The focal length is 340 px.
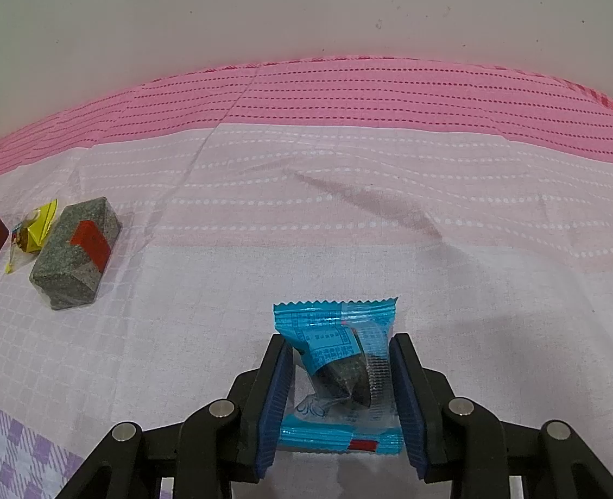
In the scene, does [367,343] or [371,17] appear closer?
[367,343]

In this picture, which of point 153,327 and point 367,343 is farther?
point 153,327

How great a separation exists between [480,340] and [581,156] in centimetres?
22.0

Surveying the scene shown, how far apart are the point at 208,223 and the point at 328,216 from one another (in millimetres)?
66

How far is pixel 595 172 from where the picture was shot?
0.622ft

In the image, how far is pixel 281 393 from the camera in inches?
3.64

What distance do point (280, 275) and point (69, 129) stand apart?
37.9 cm

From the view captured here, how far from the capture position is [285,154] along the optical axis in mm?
214

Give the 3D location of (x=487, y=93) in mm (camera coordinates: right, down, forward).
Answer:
(169, -152, 262)

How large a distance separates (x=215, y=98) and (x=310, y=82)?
9.3 cm

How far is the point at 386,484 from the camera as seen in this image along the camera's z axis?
8.9cm

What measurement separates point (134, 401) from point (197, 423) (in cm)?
6.8

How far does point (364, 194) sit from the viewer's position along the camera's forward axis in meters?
0.181

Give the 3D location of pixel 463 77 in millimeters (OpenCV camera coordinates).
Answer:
(152, -174, 276)

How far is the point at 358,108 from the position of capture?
0.254 meters

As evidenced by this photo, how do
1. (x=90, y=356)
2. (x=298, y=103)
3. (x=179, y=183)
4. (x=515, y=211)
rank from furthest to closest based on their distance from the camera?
(x=298, y=103), (x=179, y=183), (x=515, y=211), (x=90, y=356)

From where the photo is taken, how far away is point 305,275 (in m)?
0.149

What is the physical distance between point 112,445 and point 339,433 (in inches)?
2.58

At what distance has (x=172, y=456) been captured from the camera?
0.064 m

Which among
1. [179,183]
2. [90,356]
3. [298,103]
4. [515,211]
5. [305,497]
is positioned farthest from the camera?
[298,103]

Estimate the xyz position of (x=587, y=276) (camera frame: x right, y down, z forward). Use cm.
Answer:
(14.4, 1.3, 12.8)

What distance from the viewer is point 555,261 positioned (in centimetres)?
13.7
